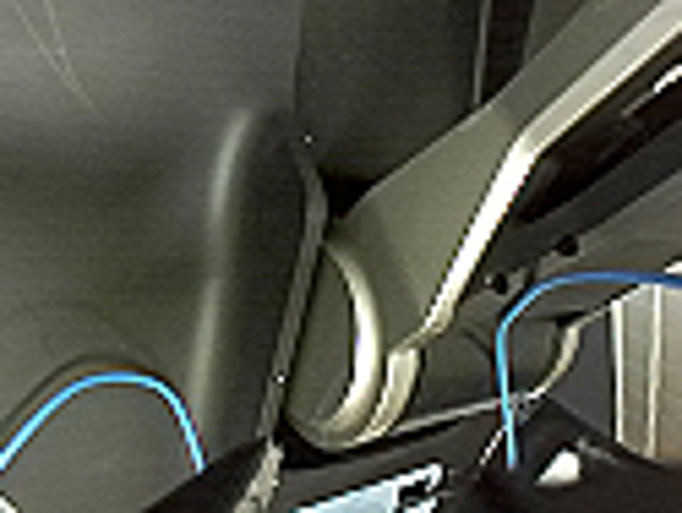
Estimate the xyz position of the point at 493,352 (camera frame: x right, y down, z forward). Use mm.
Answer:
(84, 53, 271)

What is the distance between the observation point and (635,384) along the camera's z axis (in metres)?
1.634

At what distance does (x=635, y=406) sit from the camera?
171.2 centimetres

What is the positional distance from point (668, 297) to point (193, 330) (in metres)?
1.400

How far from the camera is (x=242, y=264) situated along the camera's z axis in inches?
10.24

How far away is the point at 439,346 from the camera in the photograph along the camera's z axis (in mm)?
238

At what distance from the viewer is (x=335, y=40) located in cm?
31.2

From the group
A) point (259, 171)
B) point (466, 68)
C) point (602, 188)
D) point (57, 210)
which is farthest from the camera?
point (466, 68)

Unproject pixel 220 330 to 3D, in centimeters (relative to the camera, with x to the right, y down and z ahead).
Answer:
(-6.7, 4.1, 26.8)

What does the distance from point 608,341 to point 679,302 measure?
0.309 m

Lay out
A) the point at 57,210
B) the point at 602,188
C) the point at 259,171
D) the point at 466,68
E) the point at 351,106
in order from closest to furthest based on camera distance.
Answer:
the point at 602,188
the point at 57,210
the point at 259,171
the point at 351,106
the point at 466,68

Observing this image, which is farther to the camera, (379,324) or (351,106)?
(351,106)

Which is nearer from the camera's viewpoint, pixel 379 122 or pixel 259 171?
pixel 259 171

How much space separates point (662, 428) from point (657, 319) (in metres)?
0.563

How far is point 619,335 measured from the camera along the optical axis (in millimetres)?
1526

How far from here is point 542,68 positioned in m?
0.192

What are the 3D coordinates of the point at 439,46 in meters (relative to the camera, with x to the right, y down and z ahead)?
(0.072, -0.155, 0.366)

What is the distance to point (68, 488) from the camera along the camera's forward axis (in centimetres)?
24.2

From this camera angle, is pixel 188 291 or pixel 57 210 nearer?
pixel 57 210

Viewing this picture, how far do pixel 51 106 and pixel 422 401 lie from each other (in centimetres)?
22.1

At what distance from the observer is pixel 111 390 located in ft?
0.798

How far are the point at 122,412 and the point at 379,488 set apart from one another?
0.769ft

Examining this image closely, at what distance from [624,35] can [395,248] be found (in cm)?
11.5
